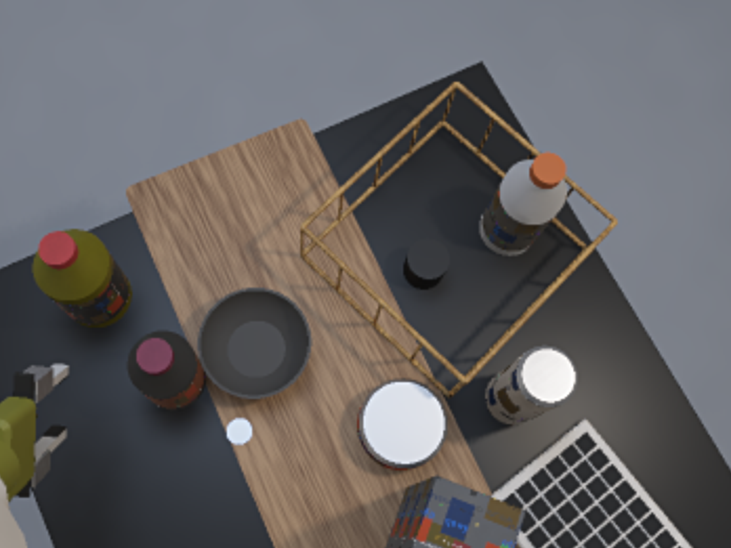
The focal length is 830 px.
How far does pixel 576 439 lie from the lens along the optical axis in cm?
81.6

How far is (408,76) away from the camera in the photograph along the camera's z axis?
1.709 meters

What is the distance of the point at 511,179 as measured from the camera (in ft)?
2.552

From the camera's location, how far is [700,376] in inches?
61.74

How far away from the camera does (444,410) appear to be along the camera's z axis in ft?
2.615

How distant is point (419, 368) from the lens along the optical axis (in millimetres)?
835

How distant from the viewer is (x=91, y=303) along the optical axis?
2.470 feet

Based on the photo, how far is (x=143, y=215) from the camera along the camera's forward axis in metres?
0.867

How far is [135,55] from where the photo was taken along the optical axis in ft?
5.507
